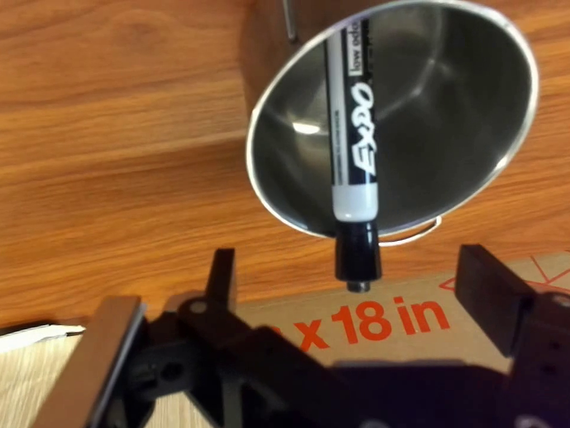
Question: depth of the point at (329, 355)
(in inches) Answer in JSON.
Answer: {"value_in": 12.3}

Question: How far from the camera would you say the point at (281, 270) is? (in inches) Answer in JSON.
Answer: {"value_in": 11.9}

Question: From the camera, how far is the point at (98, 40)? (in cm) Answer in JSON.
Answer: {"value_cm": 16.4}

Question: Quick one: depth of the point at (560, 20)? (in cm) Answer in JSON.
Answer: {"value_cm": 18.7}

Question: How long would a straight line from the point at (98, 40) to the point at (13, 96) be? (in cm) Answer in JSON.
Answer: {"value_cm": 4.5}

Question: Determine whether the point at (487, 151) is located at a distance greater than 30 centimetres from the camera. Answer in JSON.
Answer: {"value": false}

